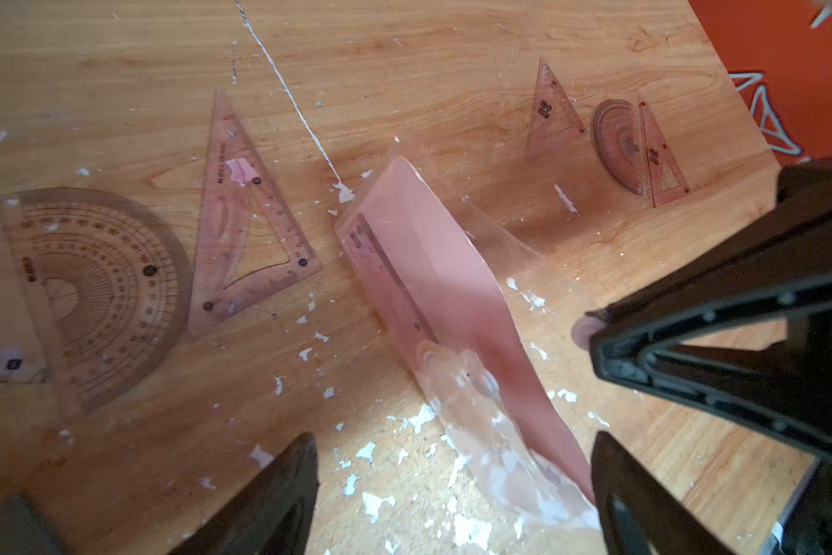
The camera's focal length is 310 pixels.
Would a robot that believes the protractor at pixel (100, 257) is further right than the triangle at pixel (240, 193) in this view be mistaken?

yes

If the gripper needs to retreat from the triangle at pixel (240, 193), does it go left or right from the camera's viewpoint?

right

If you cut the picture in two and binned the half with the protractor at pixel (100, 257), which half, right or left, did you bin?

left

